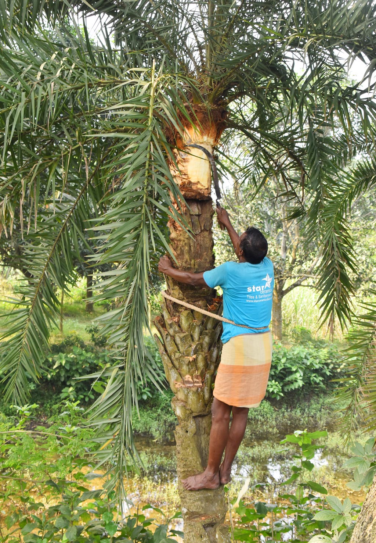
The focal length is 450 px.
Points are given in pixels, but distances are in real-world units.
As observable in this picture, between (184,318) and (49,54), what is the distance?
6.57 feet

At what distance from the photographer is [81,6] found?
11.8ft

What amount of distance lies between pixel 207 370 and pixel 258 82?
88.7 inches

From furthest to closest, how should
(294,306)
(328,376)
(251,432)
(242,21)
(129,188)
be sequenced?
(294,306) → (328,376) → (251,432) → (242,21) → (129,188)

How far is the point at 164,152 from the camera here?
10.8 ft

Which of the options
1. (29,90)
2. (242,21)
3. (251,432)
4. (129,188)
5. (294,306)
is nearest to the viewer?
(129,188)

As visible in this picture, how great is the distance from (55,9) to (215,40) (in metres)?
1.18

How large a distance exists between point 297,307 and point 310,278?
298 cm

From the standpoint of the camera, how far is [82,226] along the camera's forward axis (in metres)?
3.99

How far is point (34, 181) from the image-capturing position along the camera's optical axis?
337 cm

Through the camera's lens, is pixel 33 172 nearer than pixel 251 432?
Yes

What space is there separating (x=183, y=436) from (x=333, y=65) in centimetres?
279

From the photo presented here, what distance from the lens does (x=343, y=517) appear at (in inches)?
90.0

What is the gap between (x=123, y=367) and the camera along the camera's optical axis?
2.64m

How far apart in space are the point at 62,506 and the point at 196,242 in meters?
2.07

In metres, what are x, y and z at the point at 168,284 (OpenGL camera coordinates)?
(-0.14, -0.09, -3.25)

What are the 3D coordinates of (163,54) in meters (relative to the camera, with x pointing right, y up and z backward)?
(-0.21, 1.79, -3.75)

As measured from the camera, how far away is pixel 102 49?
342 centimetres

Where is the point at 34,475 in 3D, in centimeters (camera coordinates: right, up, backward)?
(-136, -180, -400)

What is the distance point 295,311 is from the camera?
14.5m

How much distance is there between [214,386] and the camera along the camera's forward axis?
10.3ft

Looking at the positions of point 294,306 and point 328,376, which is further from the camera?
point 294,306

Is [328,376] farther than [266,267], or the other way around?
[328,376]
